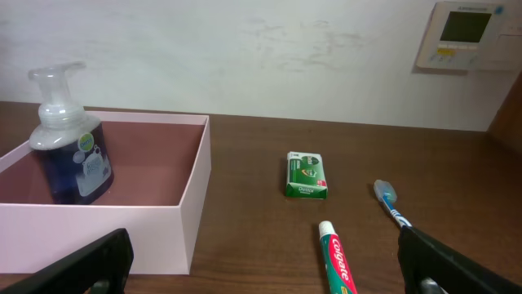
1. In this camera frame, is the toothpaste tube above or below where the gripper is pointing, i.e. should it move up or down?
down
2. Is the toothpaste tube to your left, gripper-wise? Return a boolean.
false
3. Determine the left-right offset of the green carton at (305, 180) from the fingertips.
right 64 millimeters
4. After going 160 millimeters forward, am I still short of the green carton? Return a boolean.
true
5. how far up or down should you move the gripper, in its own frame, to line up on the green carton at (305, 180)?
down 128 millimeters
